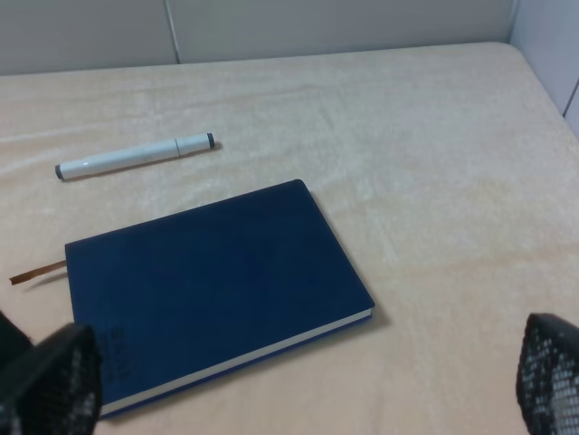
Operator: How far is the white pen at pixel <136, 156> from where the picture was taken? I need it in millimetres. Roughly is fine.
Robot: about 524 mm
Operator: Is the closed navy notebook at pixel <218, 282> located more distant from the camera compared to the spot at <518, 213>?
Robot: no
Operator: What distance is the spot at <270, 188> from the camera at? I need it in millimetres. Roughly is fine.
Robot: about 489 mm
